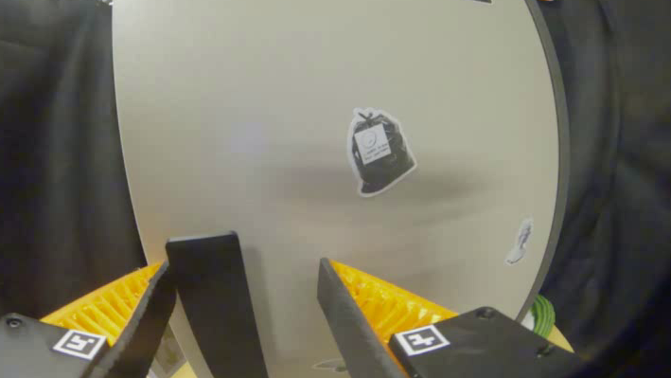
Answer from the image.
Of the pair the surface at column 59, row 20 and the surface at column 25, row 282, the one farther out is the surface at column 59, row 20.
The Euclidean distance from the surface at column 23, row 23 to the surface at column 25, row 282 measures 0.75 m.
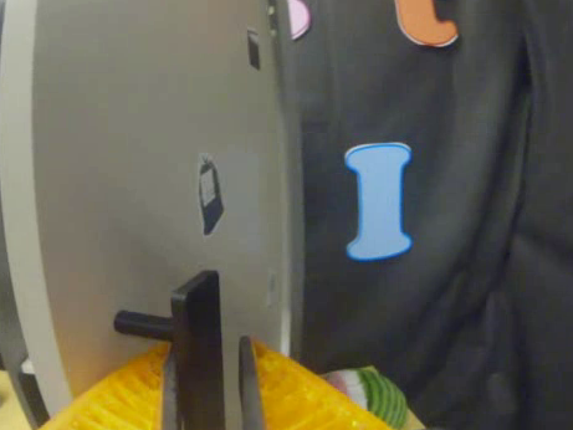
Of the pair the surface at column 372, row 368 and the surface at column 367, row 131, the one farther out is the surface at column 372, row 368.
The Euclidean distance from the surface at column 523, row 240 to the surface at column 462, row 394 measures 0.55 m.
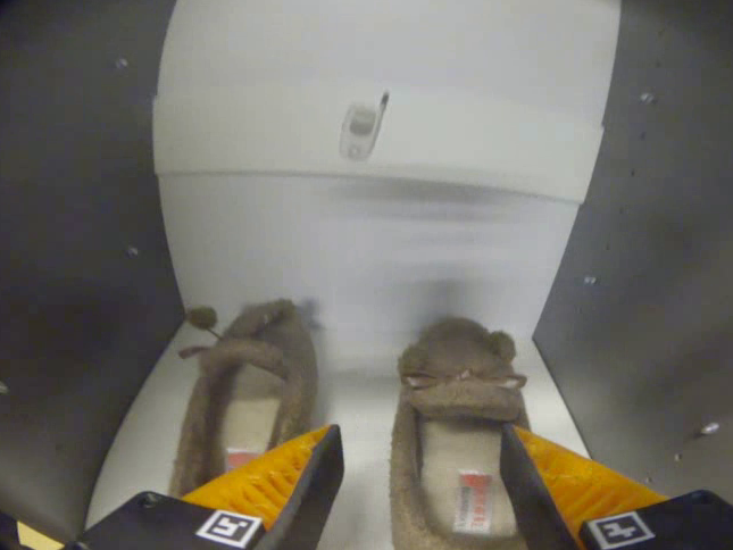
Of the pair the surface at column 255, row 281 and the surface at column 646, row 201, the one farther out is the surface at column 255, row 281.
The Euclidean distance from the surface at column 491, row 32 to the surface at column 439, row 248 measures 0.20 m.
